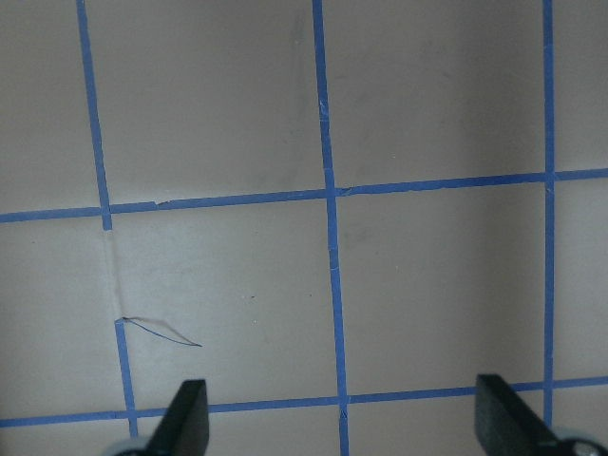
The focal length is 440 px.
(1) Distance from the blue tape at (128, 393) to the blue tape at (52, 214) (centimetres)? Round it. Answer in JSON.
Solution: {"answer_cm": 22}
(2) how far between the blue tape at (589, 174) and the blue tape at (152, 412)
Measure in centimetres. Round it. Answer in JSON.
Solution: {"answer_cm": 56}
